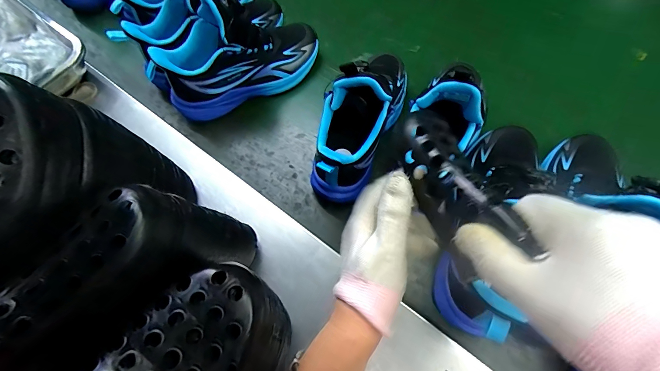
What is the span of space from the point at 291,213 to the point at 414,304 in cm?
19.1

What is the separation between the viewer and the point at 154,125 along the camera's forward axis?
1.650 ft

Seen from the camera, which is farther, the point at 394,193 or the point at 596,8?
the point at 596,8

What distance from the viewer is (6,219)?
23.4 cm

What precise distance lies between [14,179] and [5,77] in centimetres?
7.3

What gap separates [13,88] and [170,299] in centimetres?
19.2

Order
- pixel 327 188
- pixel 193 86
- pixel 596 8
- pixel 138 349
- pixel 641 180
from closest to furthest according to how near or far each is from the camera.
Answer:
pixel 138 349 → pixel 641 180 → pixel 327 188 → pixel 193 86 → pixel 596 8

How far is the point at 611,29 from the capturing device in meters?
0.58

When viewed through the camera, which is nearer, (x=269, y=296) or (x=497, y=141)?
(x=269, y=296)

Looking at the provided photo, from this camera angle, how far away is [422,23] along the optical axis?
23.64 inches

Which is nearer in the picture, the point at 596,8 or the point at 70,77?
the point at 70,77

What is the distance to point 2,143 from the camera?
22.8 centimetres

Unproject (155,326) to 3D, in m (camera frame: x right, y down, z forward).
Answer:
(-0.107, 0.086, 0.208)

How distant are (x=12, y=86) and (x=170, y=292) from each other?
7.47 inches

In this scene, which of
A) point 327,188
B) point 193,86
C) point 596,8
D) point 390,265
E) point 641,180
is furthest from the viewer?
point 596,8

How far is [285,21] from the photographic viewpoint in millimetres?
598

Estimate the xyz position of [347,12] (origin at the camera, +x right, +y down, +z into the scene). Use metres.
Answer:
(0.034, -0.331, 0.626)

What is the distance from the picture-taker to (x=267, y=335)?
0.823 feet

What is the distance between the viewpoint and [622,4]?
0.57 metres

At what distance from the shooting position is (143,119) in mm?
501

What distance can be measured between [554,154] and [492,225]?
0.984ft

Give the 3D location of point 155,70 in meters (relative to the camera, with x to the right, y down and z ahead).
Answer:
(-0.238, -0.157, 0.455)

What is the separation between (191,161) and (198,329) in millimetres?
310
